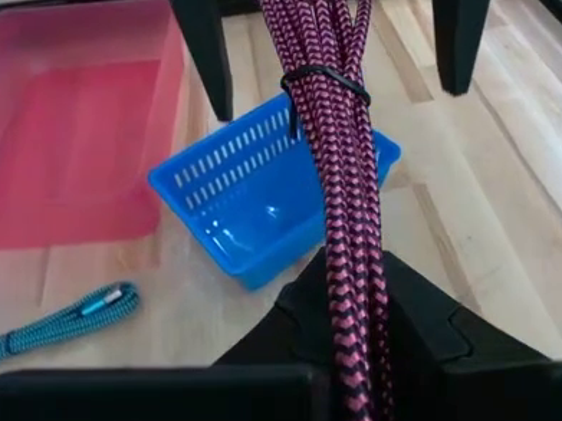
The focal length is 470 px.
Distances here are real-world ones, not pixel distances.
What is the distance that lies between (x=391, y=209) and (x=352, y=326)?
31.3 centimetres

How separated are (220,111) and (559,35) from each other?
1.630 ft

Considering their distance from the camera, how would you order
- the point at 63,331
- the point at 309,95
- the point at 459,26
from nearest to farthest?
1. the point at 309,95
2. the point at 459,26
3. the point at 63,331

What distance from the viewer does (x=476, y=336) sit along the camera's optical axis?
0.213ft

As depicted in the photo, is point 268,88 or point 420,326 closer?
point 420,326

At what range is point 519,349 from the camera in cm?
6.2

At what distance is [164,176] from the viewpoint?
13.69 inches

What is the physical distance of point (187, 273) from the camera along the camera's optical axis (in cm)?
35.9

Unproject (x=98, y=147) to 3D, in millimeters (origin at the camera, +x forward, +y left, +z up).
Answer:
(450, 170, 60)

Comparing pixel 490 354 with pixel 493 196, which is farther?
pixel 493 196

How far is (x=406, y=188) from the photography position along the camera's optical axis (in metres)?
0.383

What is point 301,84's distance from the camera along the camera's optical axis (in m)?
0.100

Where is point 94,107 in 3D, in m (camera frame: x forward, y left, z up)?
(0.485, 0.188, 0.105)

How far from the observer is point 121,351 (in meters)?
0.328

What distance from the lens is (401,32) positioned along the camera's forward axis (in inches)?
20.20

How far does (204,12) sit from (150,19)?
0.391 metres

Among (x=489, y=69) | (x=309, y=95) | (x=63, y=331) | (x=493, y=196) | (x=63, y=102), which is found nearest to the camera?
(x=309, y=95)

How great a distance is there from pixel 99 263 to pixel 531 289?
319 millimetres

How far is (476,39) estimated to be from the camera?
0.137 meters

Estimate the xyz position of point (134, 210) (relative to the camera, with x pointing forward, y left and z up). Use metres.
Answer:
(0.352, 0.106, 0.001)

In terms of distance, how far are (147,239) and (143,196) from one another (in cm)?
4.9

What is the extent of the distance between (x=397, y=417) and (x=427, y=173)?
0.336m

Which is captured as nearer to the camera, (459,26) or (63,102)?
(459,26)
